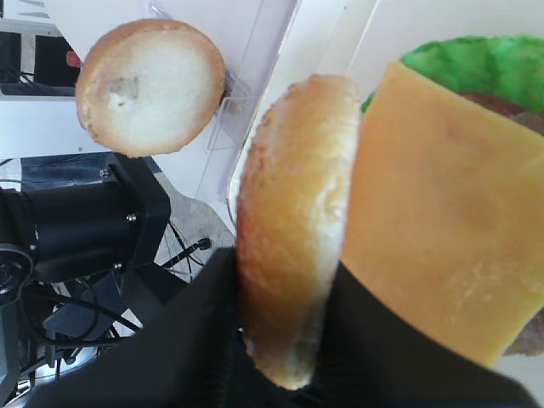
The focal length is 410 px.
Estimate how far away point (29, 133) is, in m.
0.906
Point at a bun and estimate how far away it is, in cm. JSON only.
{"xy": [150, 88], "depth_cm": 26.1}
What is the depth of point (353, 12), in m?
0.219
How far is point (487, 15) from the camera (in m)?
0.172
